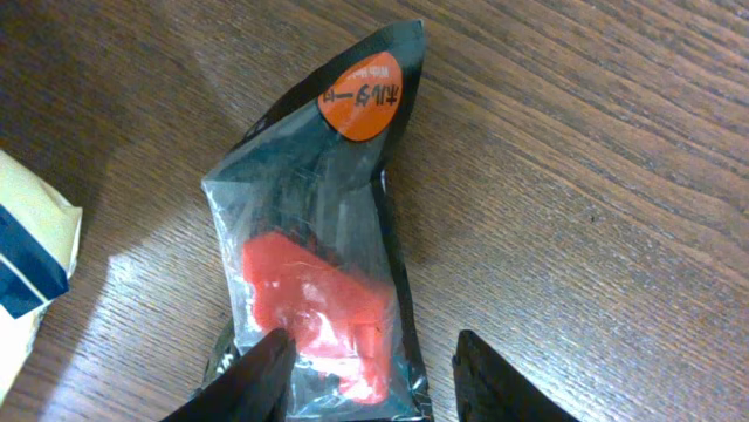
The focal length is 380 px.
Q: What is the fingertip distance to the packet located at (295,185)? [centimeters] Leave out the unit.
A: 4.5
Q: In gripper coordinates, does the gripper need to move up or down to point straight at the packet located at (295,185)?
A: up
